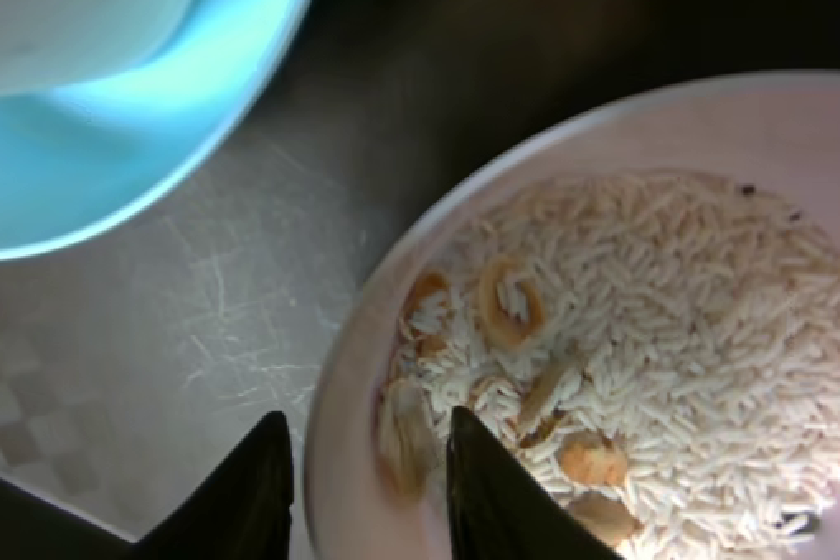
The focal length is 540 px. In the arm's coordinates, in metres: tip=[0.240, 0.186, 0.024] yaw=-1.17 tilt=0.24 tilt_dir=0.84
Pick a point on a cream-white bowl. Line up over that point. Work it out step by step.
Cream-white bowl: pixel (786, 131)
Where the gripper would land: (362, 427)
Gap right in the image ≈ 0.073 m
Gap up in the image ≈ 0.056 m
Image right, in the arm's axes = (cos(yaw), sin(yaw)) = (cos(-1.17), sin(-1.17)) = (0.390, -0.921)
Image up, in the arm's axes = (-sin(yaw), cos(yaw)) = (0.921, 0.390)
Move = gap right × image right + gap up × image up = 0.073 × (0.390, -0.921) + 0.056 × (0.921, 0.390) = (0.080, -0.045) m
Goal = tip + move = (0.240, 0.186) + (0.080, -0.045) = (0.320, 0.141) m
Length of the move = √(0.080² + (-0.045)²) = 0.092 m
Lined up before moving (within 0.02 m)? 0.092 ≥ 0.02, so no
